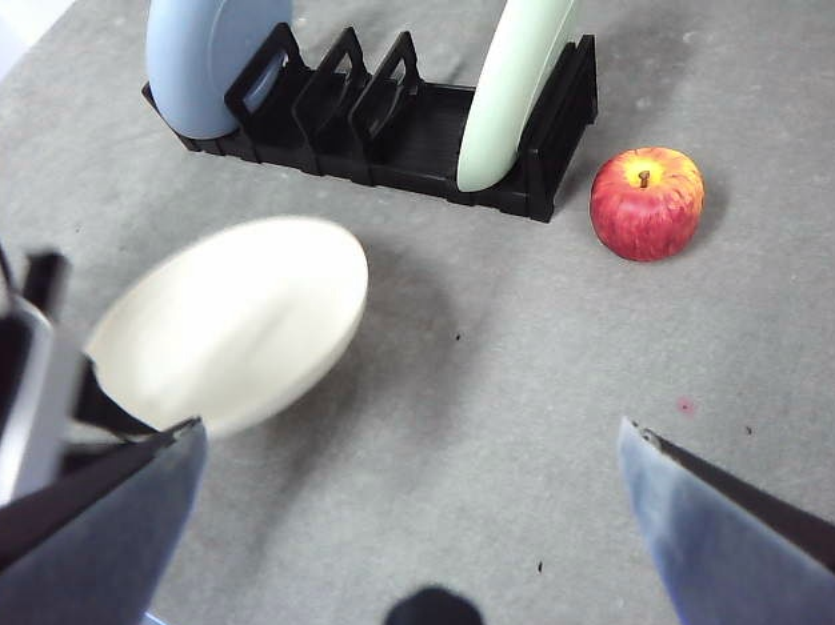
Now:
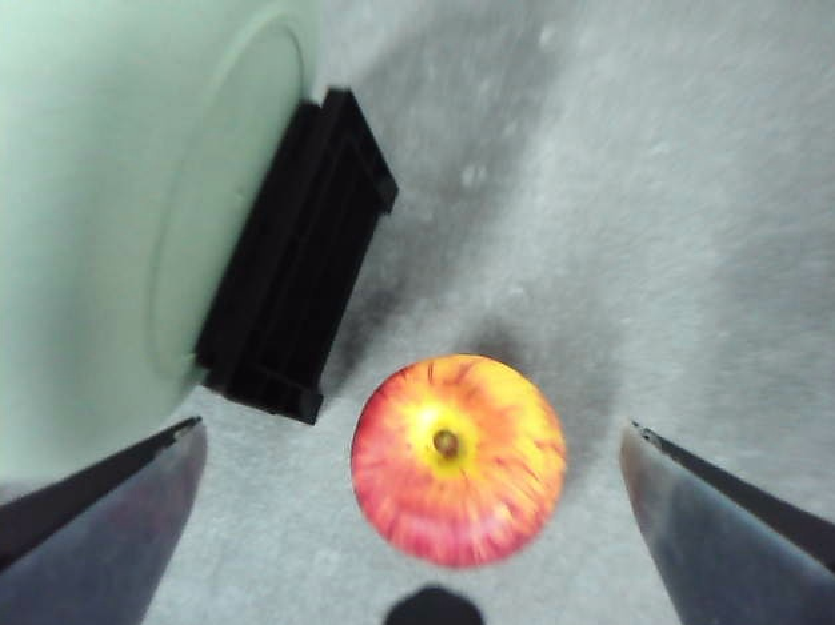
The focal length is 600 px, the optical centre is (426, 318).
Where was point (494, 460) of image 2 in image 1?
[671, 176]
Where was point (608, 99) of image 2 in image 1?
[725, 65]
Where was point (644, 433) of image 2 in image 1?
on the gripper
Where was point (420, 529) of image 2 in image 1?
[632, 208]
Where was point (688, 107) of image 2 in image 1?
[772, 68]
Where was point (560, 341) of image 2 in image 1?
hidden
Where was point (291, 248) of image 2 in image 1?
[563, 101]
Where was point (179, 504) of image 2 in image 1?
on the gripper
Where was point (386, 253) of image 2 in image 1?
[590, 141]
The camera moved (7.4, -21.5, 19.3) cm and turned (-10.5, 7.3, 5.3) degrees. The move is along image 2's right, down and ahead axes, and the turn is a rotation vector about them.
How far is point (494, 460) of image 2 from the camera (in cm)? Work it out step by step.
Match in image 1: (671, 176)
Lens distortion: small
Corrected for the turn = (671, 176) rotated by (10.5, -7.3, -5.3) degrees = (579, 43)
Disparity in y = 43 - 460 = -417 px
Pixels from centre = 43 - 318 = -275 px
Depth = (focal length * move down - pixels from centre * move ahead) / disparity = (600 * (-21.5) - (-275) * 19.3) / (-417) = (-12900 - (-5307.5)) / (-417) = -7592.5 / (-417) = 18.2 cm
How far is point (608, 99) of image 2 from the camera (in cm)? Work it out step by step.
Match in image 1: (725, 65)
Lens distortion: small
Corrected for the turn = (725, 65) rotated by (10.5, -7.3, -5.3) degrees = (629, -84)
Disparity in y = -84 - 99 = -183 px
Pixels from centre = -84 - 318 = -402 px
Depth = (focal length * move down - pixels from centre * move ahead) / disparity = (600 * (-21.5) - (-402) * 19.3) / (-183) = (-12900 - (-7758.6)) / (-183) = -5141.4 / (-183) = 28.1 cm
